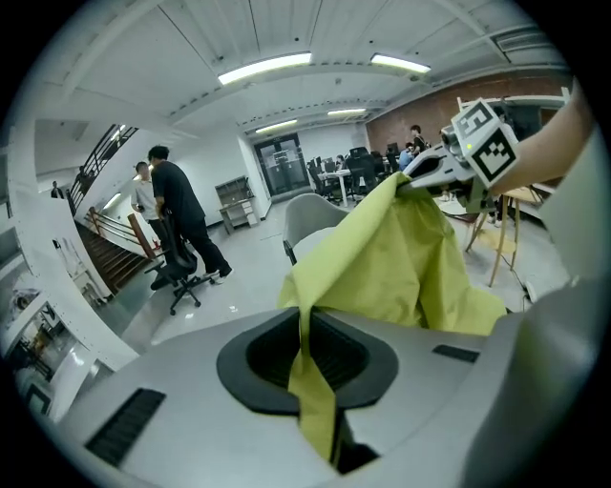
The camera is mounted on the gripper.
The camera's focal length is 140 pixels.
<question>Work out which of the point at (286, 232) and the point at (239, 243) is closer to the camera.</question>
<answer>The point at (286, 232), by the look of it.</answer>
<question>What is the distance between the camera and the point at (243, 192), in meters?</question>
<answer>The depth is 3.34 m.</answer>
<question>the depth at the point at (275, 270), in meters?</question>
<answer>It's 1.67 m away.</answer>
<question>Depth to the point at (194, 133), please. Use meters.</question>
<answer>About 2.36 m from the camera.</answer>
<question>Less than 2 m from the camera: is that where the point at (220, 169) is?</question>
<answer>no</answer>
<question>Let me know the depth of the point at (191, 254). Use meters.</question>
<answer>Roughly 1.40 m from the viewpoint.</answer>
<question>How far from the point at (243, 192) is the point at (286, 232), in meters?</question>
<answer>The distance is about 3.09 m.</answer>
